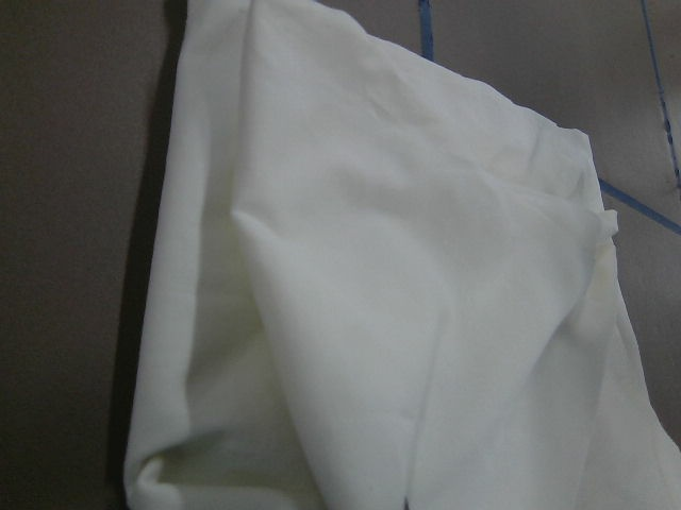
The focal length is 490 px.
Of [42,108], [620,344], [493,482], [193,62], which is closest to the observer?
[42,108]

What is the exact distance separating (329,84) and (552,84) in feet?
0.81

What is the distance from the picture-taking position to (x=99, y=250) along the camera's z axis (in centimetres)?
14.9

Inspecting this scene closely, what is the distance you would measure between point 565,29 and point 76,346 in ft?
1.49

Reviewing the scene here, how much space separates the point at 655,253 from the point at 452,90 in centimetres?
28.5

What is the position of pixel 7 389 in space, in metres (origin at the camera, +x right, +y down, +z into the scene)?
(-0.086, 0.034, 0.128)

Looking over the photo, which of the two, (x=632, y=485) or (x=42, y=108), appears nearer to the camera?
(x=42, y=108)

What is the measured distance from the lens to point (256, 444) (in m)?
0.15

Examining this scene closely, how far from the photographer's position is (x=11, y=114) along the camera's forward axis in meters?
0.14

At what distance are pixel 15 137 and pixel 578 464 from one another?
0.31 metres

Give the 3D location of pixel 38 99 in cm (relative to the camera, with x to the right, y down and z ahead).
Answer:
(-9.1, -4.8, 14.8)

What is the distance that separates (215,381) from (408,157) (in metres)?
0.14

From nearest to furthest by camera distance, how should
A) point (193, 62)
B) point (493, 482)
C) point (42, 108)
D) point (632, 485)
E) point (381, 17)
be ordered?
point (42, 108) → point (193, 62) → point (493, 482) → point (381, 17) → point (632, 485)

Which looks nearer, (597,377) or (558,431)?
(558,431)

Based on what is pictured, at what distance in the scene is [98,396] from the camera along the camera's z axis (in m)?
0.14

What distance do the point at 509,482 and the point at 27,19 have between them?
26.5 cm

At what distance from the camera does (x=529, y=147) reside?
0.33 m

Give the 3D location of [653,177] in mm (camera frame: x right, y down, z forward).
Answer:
(306, -78, 483)

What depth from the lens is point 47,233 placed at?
14.2 cm

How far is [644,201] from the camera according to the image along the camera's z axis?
1.484 feet

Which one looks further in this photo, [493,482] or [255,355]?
[493,482]

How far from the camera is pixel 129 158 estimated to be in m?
0.16

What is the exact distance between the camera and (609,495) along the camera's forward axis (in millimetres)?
294
